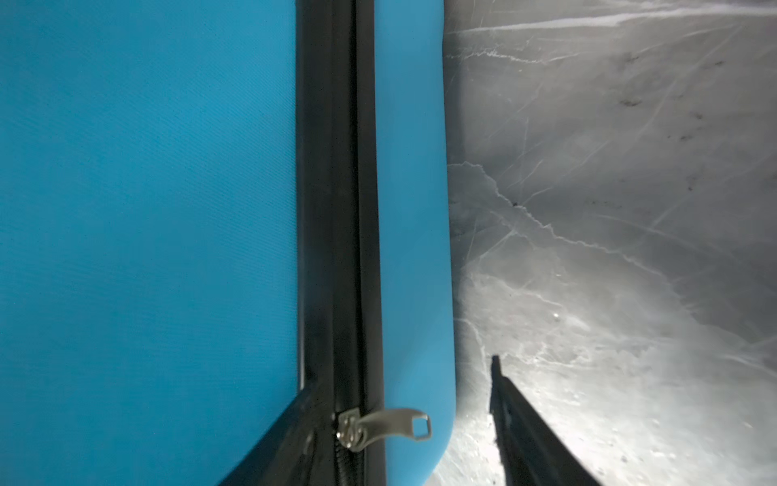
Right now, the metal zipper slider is 20 mm from the gripper tips.
